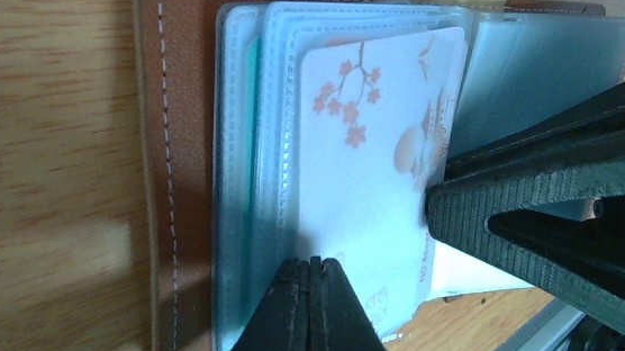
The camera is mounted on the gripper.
**Test item: indicate whether the card at pixel column 376, row 107 is located left or right of the gripper. Tell me briefly.**
That's right.

**In image space from the wrist cam, does the gripper go up or down toward the card at pixel column 376, row 107? Tell me briefly.**
In the picture, up.

**How far is the card at pixel column 376, row 107 from me, looking through this camera? Tell me briefly.**
The depth is 9.6 centimeters.

